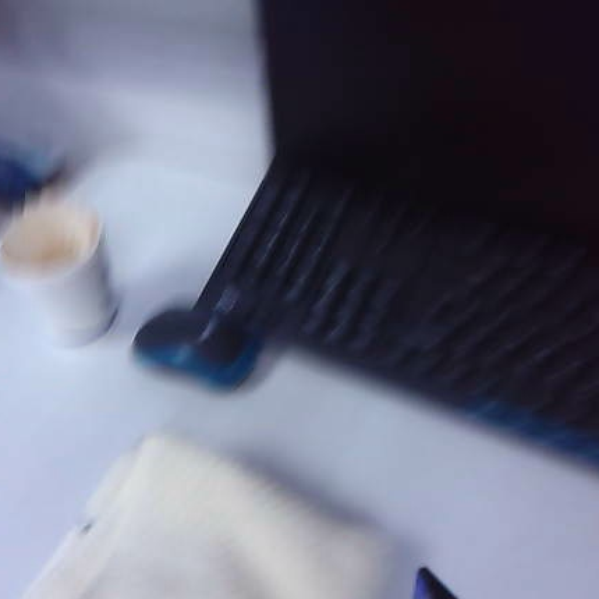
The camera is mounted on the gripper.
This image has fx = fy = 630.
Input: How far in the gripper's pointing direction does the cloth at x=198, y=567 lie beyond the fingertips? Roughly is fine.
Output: ~6 inches
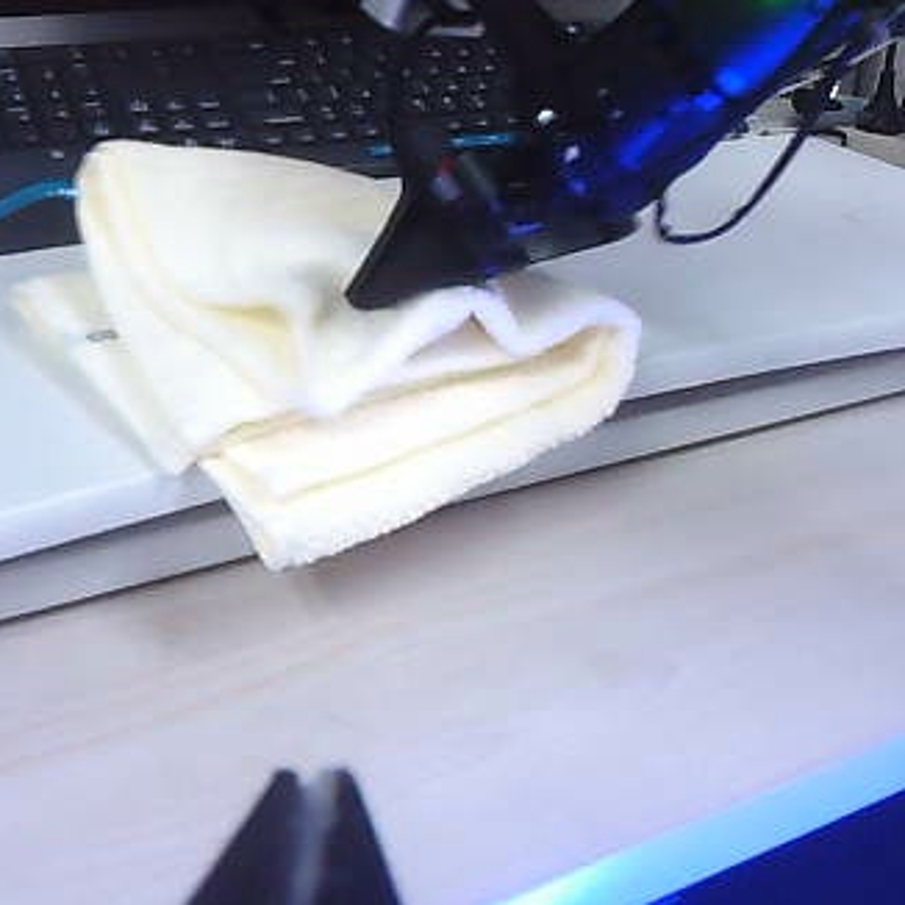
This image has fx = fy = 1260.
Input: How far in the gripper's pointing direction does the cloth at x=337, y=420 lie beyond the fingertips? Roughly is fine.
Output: ~11 inches
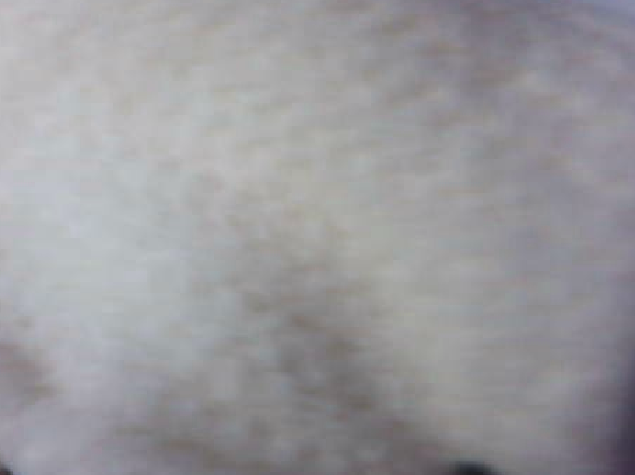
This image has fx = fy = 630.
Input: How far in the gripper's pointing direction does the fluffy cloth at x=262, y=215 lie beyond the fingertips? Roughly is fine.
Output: ~2 inches
